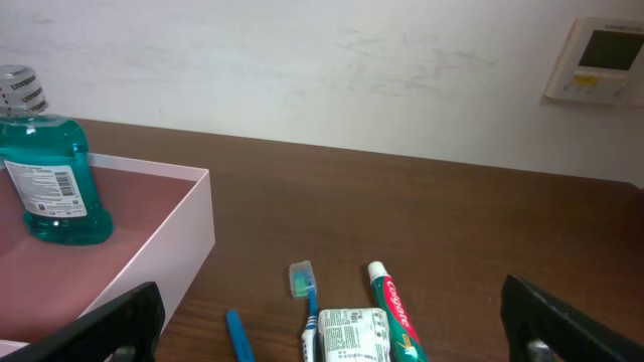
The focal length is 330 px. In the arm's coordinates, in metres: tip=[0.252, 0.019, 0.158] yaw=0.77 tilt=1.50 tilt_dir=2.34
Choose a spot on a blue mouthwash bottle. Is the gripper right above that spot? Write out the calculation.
Blue mouthwash bottle: at (43, 141)
Spot straight below the gripper: below the image
Offset right in the image ≈ -0.233 m
Offset up in the image ≈ 0.188 m
Image right, in the arm's axes = (cos(yaw), sin(yaw)) = (cos(0.77), sin(0.77)) = (0.718, 0.696)
Image up, in the arm's axes = (-sin(yaw), cos(yaw)) = (-0.696, 0.718)
Move = offset right · image right + offset up · image up = -0.233 · (0.718, 0.696) + 0.188 · (-0.696, 0.718) = (-0.298, -0.027) m
Goal = tip + move = (0.252, 0.019) + (-0.298, -0.027) = (-0.046, -0.008) m
Distance to move = √((-0.298)² + (-0.027)²) = 0.299 m
Lined up (within 0.02 m)? 0.299 ≥ 0.02, so no
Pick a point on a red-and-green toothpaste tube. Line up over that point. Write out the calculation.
Red-and-green toothpaste tube: at (406, 343)
Spot straight below the gripper: below the image
Offset right in the image ≈ 0.083 m
Offset up in the image ≈ 0.095 m
Image right, in the arm's axes = (cos(yaw), sin(yaw)) = (cos(0.77), sin(0.77)) = (0.718, 0.696)
Image up, in the arm's axes = (-sin(yaw), cos(yaw)) = (-0.696, 0.718)
Move = offset right · image right + offset up · image up = 0.083 · (0.718, 0.696) + 0.095 · (-0.696, 0.718) = (-0.007, 0.126) m
Goal = tip + move = (0.252, 0.019) + (-0.007, 0.126) = (0.245, 0.145) m
Distance to move = √((-0.007)² + 0.126²) = 0.126 m
Lined up before the move (within 0.02 m)? 0.126 ≥ 0.02, so no
